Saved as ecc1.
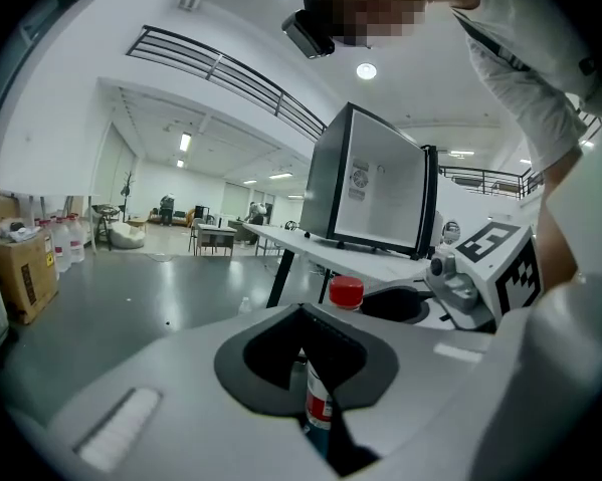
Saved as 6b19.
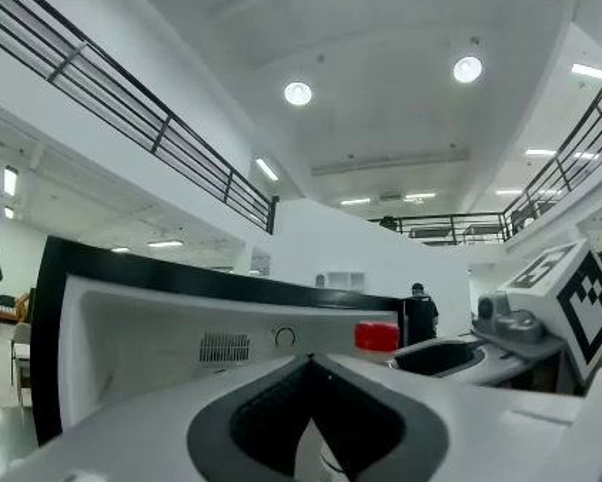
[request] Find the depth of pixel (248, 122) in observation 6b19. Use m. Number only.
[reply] 4.54
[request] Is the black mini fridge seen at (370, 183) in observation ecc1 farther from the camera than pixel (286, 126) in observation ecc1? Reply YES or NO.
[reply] NO
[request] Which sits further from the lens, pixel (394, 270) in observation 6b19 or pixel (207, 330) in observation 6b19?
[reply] pixel (394, 270) in observation 6b19
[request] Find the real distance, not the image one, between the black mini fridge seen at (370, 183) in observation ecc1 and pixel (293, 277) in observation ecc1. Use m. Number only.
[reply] 1.98
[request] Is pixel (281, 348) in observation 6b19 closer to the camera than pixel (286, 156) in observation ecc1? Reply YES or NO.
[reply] YES
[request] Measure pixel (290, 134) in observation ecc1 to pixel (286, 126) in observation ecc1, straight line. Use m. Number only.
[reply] 0.17
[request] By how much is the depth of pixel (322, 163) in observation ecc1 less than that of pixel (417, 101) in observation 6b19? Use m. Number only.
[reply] 3.87
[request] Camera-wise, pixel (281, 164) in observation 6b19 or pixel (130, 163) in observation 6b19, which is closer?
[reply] pixel (130, 163) in observation 6b19
